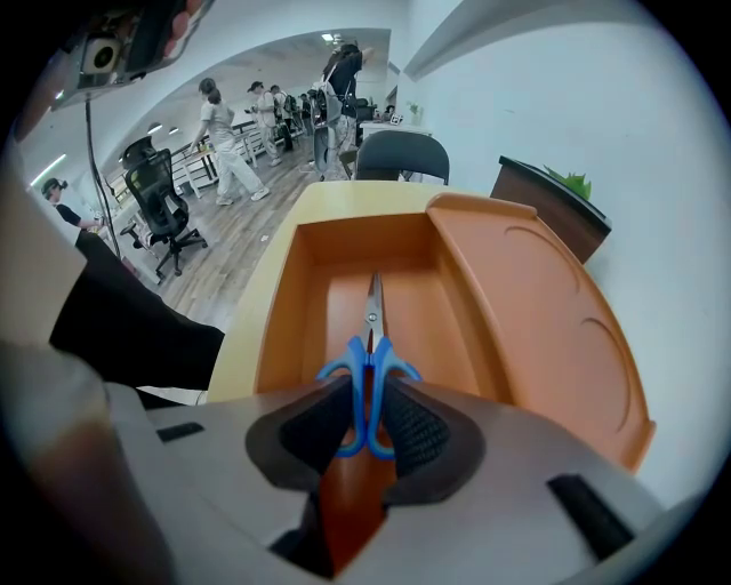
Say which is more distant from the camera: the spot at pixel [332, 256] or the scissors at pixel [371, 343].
the spot at pixel [332, 256]
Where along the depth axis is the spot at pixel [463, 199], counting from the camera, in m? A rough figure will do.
0.14 m
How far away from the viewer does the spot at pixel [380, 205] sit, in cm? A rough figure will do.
29 cm
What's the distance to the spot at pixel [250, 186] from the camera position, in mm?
1836 mm
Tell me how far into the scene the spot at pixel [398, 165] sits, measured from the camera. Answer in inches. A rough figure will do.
29 in
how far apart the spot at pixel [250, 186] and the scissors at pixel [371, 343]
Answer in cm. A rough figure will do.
274 cm
